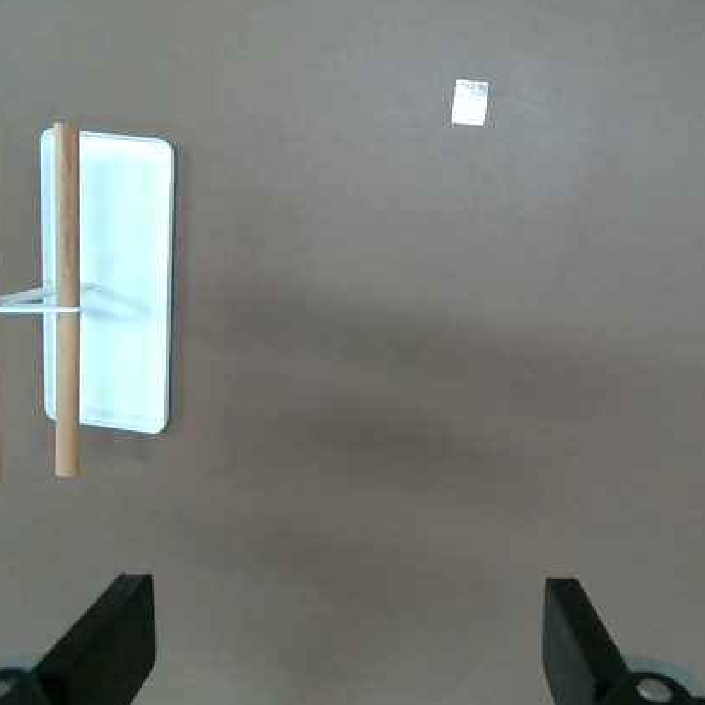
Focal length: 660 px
Prompt: Lateral shift needed to align the end effector with the small white tag seen at x=468, y=103 in centimetres?
Response: 6.5 cm to the right

Prompt: How far should I advance the hand so its fingertips are level with the small white tag seen at x=468, y=103 in centimetres?
Response: 34.2 cm

